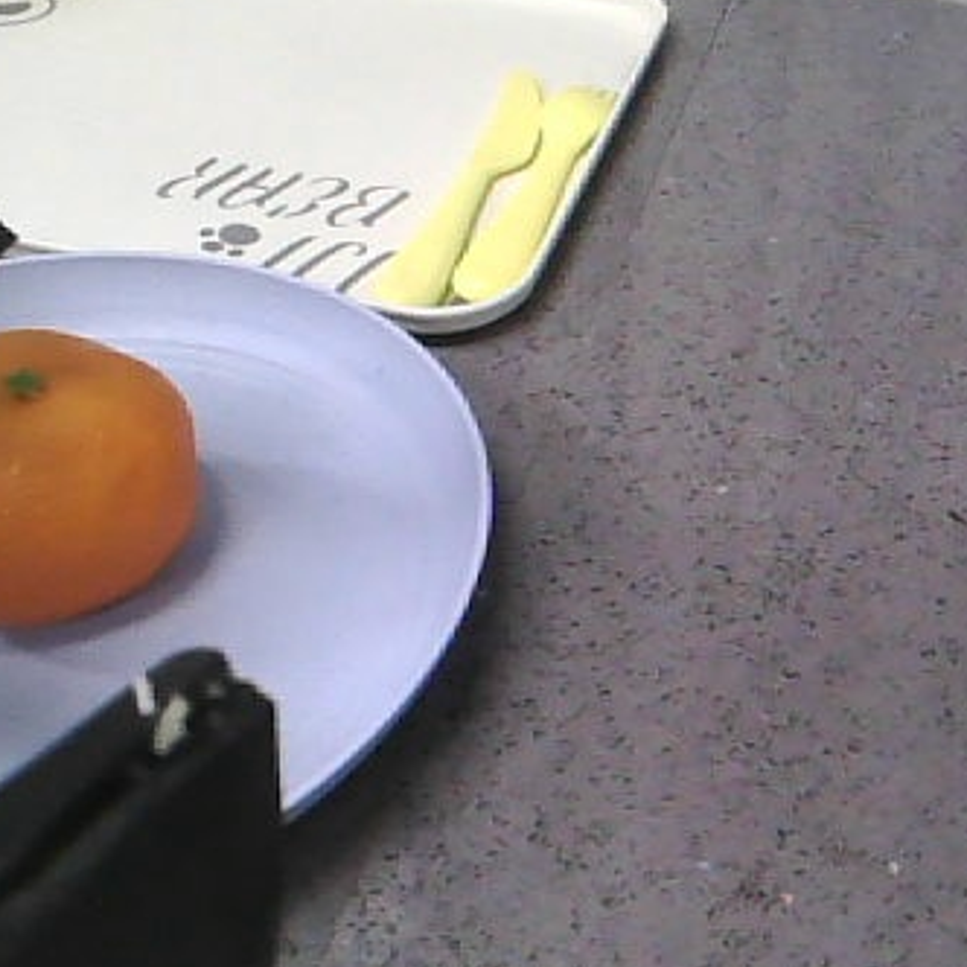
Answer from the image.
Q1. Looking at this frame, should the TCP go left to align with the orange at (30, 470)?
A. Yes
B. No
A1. A.

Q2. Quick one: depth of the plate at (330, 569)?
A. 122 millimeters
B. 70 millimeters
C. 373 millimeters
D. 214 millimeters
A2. C.

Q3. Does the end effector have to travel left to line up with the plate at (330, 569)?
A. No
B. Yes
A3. B.

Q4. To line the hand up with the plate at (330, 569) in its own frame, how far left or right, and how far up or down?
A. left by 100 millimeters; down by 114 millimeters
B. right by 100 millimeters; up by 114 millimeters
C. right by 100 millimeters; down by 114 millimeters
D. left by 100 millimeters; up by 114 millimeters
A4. A.

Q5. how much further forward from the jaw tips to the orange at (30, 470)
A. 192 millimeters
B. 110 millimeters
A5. A.

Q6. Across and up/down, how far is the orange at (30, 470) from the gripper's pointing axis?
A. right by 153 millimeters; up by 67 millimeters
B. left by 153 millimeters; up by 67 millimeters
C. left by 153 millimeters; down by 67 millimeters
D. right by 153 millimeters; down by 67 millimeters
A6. C.

